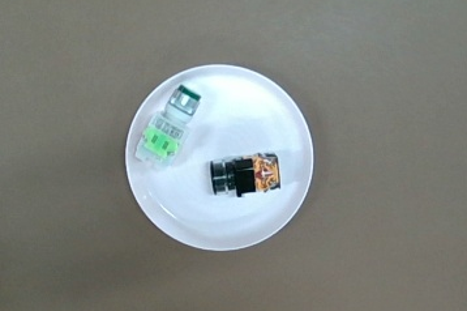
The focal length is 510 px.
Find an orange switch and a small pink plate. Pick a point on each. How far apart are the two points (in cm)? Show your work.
Orange switch: at (247, 174), depth ≈ 49.0 cm
Small pink plate: at (223, 225), depth ≈ 52.5 cm
Offset in the image plane ≈ 5.7 cm
Depth offset = 52.5 - 49.0 = 3.5 cm
Straight-line distance = sqrt(offset in the image plane^2 + depth offset^2) = sqrt(5.7^2 + 3.5^2) = 6.7 cm
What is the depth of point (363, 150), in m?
0.515
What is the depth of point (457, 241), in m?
0.540
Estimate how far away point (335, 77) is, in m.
0.498
